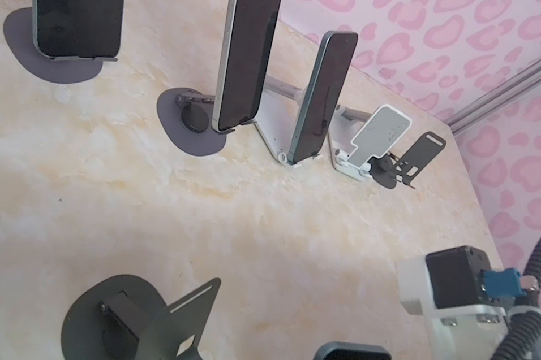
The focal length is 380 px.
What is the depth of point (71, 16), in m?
0.30
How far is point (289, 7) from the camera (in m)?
0.67
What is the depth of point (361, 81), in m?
0.73
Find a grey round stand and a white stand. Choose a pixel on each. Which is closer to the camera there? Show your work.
Grey round stand: pixel (18, 29), depth ~ 34.6 cm
White stand: pixel (362, 144), depth ~ 53.4 cm
Compare the depths: 34.6 < 53.4
Answer: grey round stand
